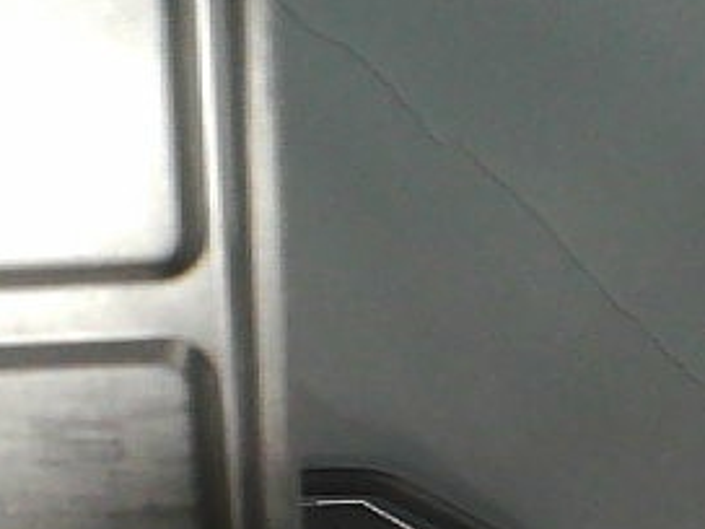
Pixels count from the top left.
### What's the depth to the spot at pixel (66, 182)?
About 11.3 centimeters.

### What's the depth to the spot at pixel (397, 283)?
About 101.4 centimeters.

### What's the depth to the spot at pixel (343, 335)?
About 102.9 centimeters.

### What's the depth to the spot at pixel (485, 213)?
About 99.6 centimeters.

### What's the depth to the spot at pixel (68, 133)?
About 11.2 centimeters.

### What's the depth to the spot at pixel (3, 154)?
About 11.2 centimeters.

